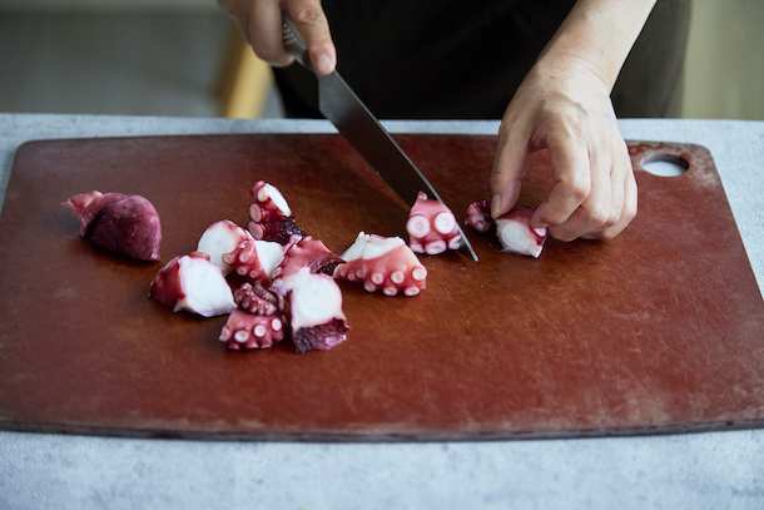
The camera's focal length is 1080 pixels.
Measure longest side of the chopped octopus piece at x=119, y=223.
My estimate is 66 millimeters.
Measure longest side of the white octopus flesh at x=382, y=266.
My estimate is 54 millimeters.
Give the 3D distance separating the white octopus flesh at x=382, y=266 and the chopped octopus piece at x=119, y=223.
173 millimeters or so.
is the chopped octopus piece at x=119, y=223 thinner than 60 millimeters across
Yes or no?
yes
